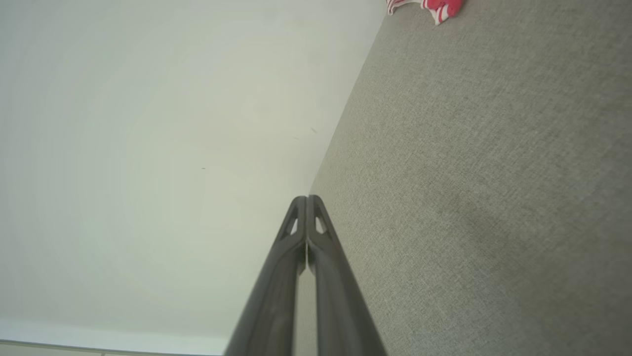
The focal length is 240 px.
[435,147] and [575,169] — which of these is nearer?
[575,169]

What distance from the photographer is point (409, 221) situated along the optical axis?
0.204 m

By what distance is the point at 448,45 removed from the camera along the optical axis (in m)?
0.214

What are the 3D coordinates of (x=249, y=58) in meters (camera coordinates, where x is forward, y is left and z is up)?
(0.515, 0.144, 0.295)

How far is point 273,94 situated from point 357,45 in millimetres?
212

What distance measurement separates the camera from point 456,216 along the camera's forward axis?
0.164 m

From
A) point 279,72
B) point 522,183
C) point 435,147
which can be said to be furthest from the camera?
point 279,72

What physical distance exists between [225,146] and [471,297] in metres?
0.595

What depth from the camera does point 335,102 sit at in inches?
22.74

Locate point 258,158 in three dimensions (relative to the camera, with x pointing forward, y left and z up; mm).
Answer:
(633, 149, 99)

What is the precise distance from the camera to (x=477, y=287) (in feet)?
0.463

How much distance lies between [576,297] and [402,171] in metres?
0.151

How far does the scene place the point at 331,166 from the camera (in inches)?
17.67

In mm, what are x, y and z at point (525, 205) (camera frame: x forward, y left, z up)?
(127, -113, -5)

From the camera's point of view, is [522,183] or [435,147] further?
[435,147]

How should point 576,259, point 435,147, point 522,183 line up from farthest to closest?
point 435,147 > point 522,183 > point 576,259

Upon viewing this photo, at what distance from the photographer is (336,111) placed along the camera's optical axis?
23.18 inches

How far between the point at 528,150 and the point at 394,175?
11.6cm

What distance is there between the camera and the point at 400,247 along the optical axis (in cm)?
20.6

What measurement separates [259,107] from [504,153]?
0.525 metres

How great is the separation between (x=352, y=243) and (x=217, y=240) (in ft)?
1.835

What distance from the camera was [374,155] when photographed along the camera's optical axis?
295mm
